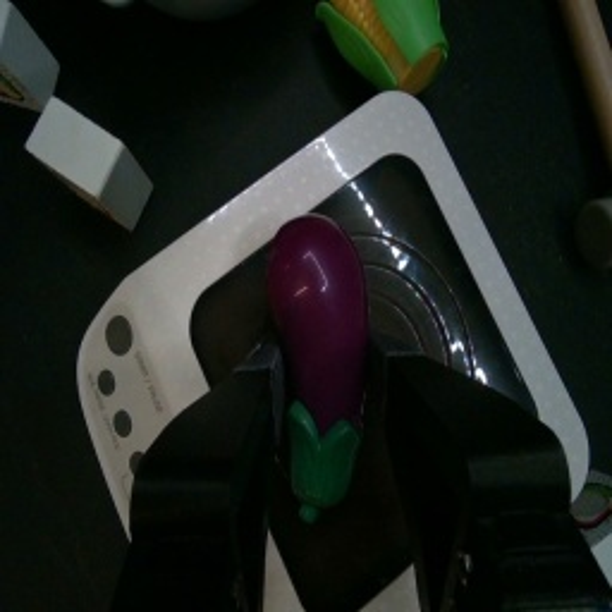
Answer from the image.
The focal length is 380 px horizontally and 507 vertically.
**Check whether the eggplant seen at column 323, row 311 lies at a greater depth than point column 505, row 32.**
Nope

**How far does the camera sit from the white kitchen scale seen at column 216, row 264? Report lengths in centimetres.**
14.6 centimetres

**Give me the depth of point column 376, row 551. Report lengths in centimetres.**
14.3 centimetres

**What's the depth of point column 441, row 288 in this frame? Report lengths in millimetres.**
153 millimetres

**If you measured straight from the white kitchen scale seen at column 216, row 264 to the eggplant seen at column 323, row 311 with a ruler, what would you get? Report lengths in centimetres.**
5.2 centimetres

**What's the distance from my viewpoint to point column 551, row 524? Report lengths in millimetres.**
70 millimetres

